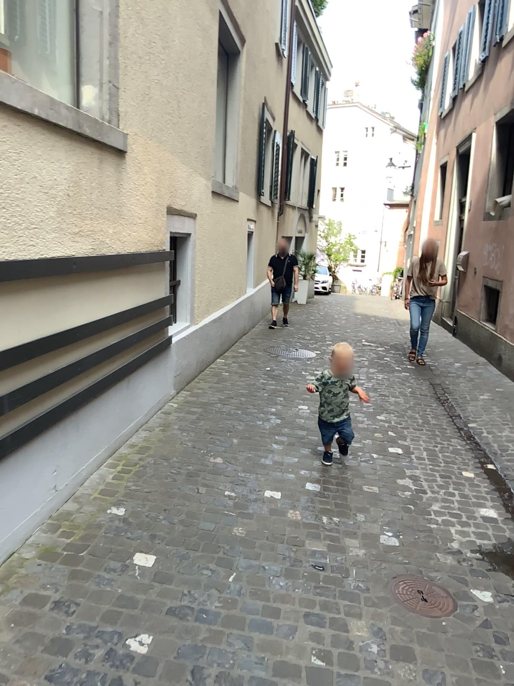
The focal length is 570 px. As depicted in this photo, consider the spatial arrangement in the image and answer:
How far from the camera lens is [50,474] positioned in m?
2.72

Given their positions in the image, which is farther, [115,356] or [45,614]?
[115,356]

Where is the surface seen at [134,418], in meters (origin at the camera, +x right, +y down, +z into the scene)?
(-0.84, 0.57, 3.90)

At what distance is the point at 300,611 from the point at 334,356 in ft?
6.01

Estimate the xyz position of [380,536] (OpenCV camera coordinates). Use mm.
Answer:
(653, 1053, 2992)

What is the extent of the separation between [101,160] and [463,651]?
9.60 feet

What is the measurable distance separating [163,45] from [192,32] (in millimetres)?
867

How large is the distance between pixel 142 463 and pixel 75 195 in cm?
165

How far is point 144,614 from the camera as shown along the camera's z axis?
2.15m

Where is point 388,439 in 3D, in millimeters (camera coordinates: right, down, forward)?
(1049, 824, 4512)

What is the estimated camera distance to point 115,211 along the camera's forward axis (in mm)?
3439

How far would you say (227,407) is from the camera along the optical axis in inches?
195

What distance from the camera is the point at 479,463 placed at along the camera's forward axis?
13.5 ft

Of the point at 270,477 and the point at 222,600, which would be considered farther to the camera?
the point at 270,477

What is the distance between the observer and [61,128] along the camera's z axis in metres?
2.68

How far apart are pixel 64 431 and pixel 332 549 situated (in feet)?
4.78

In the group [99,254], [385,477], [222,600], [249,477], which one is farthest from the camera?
[385,477]

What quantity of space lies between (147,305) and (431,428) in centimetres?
259

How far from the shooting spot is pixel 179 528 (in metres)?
2.81

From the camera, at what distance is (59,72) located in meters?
3.33

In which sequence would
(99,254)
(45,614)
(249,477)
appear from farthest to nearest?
(249,477), (99,254), (45,614)

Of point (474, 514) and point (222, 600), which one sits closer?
point (222, 600)

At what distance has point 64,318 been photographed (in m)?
2.86
